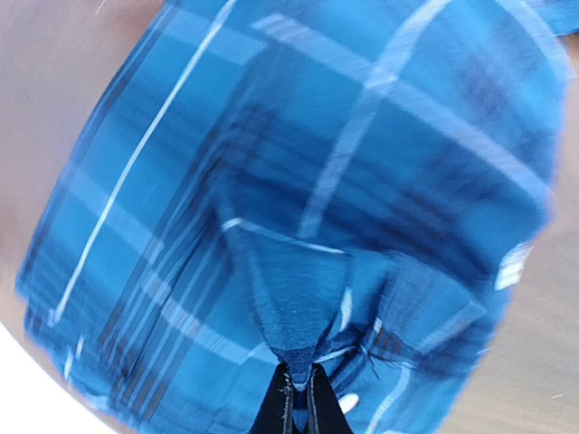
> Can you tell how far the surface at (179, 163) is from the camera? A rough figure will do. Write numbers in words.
Seventeen centimetres.
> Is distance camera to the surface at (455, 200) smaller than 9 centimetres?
No.
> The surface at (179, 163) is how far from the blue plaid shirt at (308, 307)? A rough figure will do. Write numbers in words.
Eleven centimetres.
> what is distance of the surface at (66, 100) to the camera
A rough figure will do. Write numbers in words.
Eighteen centimetres.
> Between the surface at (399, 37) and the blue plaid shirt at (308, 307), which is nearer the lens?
The blue plaid shirt at (308, 307).
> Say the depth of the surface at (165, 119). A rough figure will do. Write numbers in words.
Seventeen centimetres.
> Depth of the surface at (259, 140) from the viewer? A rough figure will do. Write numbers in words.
Sixteen centimetres.
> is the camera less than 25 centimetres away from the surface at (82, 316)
Yes.
